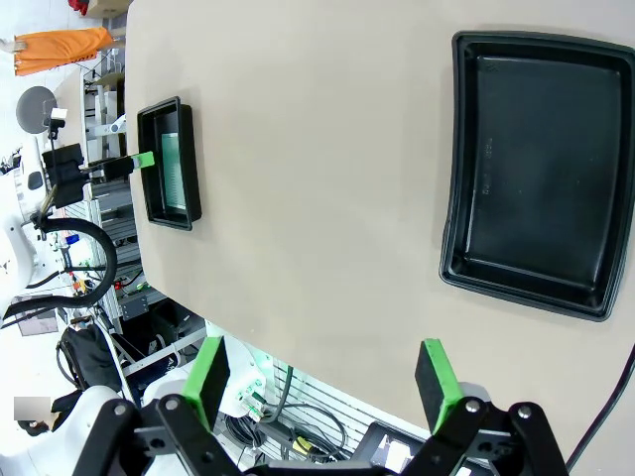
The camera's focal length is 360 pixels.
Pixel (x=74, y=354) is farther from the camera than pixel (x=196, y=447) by 136.0 cm.
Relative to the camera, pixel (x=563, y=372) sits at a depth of 24.1 cm.
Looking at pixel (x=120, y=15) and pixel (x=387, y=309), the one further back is pixel (x=120, y=15).
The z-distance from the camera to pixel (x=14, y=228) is 36.5 cm.
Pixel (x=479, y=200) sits 25.7 cm from the camera.
